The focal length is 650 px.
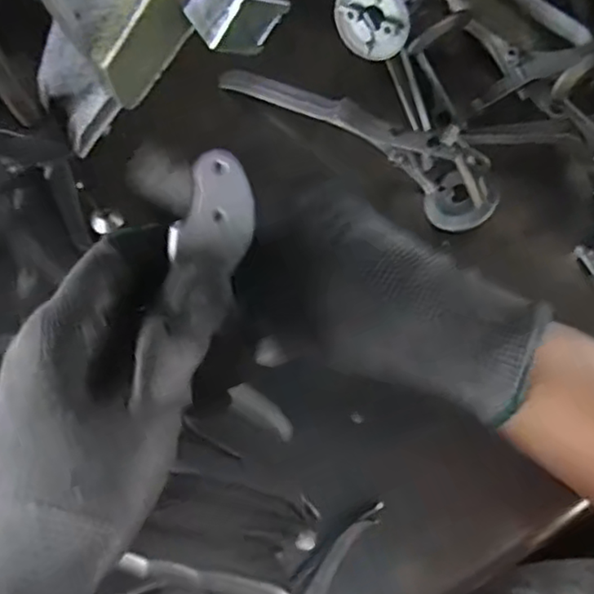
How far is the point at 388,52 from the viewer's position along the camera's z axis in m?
0.373

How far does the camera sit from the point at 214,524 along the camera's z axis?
32.9 cm

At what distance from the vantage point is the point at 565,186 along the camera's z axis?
42.0 cm

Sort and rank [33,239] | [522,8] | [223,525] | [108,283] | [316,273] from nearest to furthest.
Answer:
[108,283], [316,273], [33,239], [223,525], [522,8]

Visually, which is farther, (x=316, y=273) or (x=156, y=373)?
(x=316, y=273)

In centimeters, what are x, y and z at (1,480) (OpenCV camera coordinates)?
(-8.5, 5.3, 19.3)

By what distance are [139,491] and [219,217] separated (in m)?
0.093

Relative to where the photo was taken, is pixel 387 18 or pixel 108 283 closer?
pixel 108 283

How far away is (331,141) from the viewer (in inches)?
16.11

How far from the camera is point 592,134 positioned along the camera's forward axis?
0.354 meters

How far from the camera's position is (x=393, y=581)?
343 mm

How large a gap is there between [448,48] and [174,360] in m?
0.337

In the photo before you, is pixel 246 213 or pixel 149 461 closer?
pixel 149 461

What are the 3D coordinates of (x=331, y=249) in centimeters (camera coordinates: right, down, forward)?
(1.3, -1.8, 24.2)

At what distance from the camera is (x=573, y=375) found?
0.773 ft

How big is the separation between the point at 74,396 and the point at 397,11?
0.273 meters

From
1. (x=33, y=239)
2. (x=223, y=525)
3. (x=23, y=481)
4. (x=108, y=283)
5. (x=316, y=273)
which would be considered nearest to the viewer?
(x=23, y=481)

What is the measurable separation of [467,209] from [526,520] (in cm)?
18.9

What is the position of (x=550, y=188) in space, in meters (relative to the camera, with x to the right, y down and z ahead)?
(0.169, -0.072, 0.425)

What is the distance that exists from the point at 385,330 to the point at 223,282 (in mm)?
61

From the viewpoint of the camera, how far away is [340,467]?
0.345 meters

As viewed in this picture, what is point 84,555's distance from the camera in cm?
19.2

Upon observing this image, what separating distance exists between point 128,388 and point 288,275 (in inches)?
3.03
